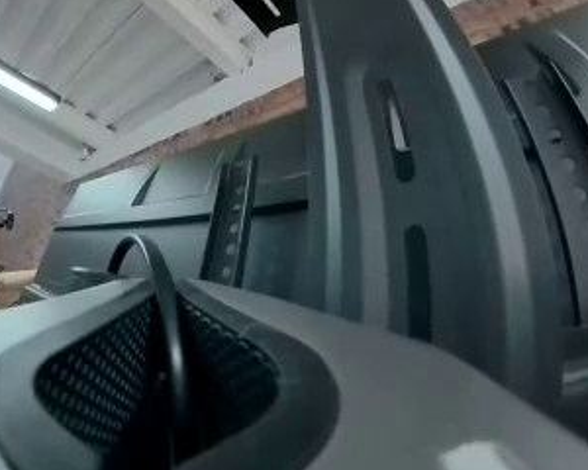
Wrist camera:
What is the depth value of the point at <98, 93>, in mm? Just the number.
1577
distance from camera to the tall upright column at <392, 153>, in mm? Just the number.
104
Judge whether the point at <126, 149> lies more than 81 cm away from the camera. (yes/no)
Yes.
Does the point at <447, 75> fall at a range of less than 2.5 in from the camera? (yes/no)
No.
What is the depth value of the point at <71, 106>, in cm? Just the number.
168.2
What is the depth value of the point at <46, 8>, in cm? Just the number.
87.3
